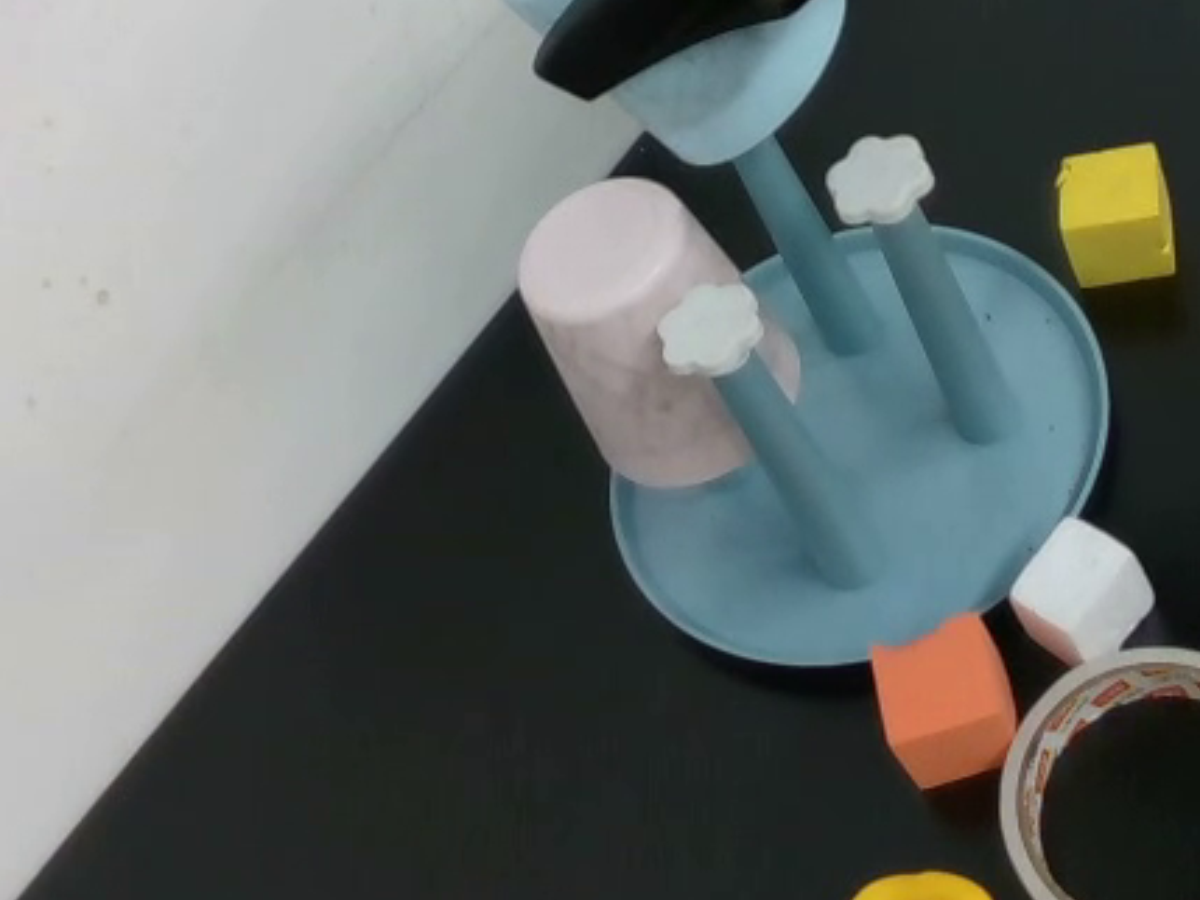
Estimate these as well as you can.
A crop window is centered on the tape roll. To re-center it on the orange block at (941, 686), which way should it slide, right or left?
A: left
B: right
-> A
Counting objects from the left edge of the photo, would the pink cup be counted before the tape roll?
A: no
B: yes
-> B
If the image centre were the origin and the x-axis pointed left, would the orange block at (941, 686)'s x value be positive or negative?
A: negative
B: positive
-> A
